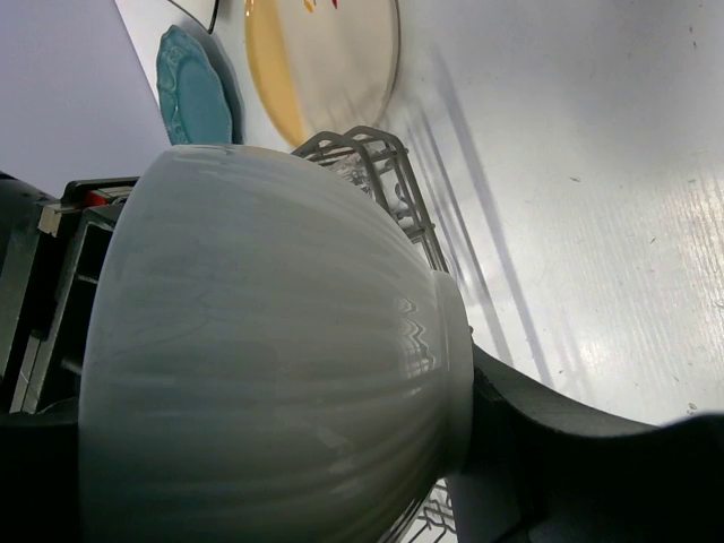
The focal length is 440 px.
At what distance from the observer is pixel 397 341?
0.080 m

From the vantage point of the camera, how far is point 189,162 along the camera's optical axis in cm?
8.3

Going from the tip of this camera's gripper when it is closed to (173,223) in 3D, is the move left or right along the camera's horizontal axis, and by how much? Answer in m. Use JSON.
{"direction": "left", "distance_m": 0.024}

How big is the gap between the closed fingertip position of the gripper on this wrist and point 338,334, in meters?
0.077

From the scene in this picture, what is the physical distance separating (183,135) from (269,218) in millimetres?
656

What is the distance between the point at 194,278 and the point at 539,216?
0.289m

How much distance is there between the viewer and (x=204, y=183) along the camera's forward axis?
7.8cm

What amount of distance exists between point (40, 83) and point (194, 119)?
0.749 feet

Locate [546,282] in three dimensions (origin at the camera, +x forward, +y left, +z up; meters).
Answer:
(0.323, -0.137, -0.006)

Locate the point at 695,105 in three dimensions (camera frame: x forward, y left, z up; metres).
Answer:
(0.228, -0.174, 0.088)

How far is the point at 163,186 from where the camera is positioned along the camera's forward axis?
0.076 m

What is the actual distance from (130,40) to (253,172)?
0.799 meters

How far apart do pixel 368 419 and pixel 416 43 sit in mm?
328

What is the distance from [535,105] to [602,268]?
0.379 ft

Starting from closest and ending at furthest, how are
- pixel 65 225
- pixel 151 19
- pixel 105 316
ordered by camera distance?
pixel 105 316 < pixel 65 225 < pixel 151 19

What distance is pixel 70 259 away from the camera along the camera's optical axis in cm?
15.4

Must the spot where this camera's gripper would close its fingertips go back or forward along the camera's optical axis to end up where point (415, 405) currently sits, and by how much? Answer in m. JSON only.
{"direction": "back", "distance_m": 0.072}

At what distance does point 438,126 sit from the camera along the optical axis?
0.343 m

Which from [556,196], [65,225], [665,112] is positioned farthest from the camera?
[556,196]

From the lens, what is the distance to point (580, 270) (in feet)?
0.992

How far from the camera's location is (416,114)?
353 millimetres

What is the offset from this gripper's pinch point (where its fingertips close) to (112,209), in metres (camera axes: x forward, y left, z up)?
(0.003, 0.080, 0.040)

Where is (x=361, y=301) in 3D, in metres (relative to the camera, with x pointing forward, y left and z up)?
(0.078, 0.000, -0.005)

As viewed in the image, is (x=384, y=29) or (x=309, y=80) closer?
(x=384, y=29)

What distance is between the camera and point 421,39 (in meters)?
0.327

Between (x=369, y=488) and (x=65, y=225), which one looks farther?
(x=65, y=225)

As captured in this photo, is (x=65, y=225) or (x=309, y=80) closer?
(x=65, y=225)
